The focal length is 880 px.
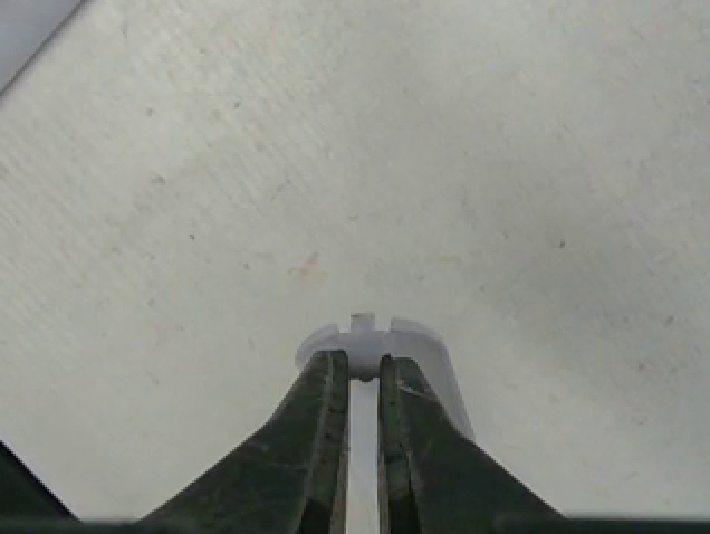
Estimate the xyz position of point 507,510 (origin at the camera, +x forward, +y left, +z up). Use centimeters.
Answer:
(8.2, -1.4, -2.3)

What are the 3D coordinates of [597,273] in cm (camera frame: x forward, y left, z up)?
(26.7, -7.4, -0.2)

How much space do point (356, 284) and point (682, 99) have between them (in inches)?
4.35

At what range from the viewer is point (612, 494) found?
292 mm

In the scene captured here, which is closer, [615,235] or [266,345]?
[615,235]

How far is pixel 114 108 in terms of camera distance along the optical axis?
0.861 ft

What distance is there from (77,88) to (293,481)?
0.20 meters

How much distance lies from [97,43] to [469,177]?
11.5 centimetres

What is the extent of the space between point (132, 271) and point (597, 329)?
5.78 inches

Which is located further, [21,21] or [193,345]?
[193,345]

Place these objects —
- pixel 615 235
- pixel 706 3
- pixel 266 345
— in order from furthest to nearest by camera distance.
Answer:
pixel 266 345, pixel 615 235, pixel 706 3

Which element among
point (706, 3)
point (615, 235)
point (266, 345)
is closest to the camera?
point (706, 3)

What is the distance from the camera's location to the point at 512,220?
263mm

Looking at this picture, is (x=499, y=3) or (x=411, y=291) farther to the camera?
(x=411, y=291)

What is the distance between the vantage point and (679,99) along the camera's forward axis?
0.811 ft

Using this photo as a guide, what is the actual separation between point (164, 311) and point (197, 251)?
24 mm

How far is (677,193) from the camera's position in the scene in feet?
0.84

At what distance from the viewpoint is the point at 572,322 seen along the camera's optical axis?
27.3 centimetres

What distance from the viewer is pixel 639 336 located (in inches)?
10.71

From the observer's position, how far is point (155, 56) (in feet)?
0.84

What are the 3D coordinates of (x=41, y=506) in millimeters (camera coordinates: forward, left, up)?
(313, 111, -85)

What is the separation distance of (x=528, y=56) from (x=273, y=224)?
0.09 meters

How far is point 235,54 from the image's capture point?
0.834 ft
